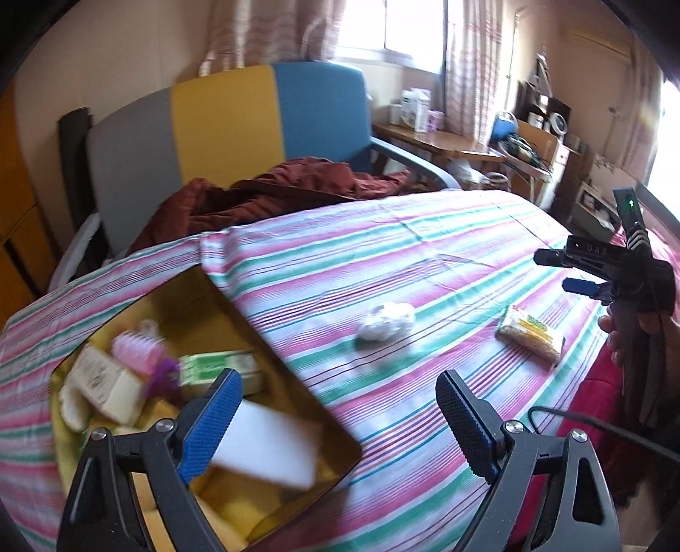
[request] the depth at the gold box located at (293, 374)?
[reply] 190 mm
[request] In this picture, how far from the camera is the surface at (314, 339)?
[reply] 279 mm
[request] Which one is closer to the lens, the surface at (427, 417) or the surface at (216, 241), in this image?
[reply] the surface at (427, 417)
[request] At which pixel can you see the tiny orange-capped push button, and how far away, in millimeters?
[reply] The camera can't see the tiny orange-capped push button from here.
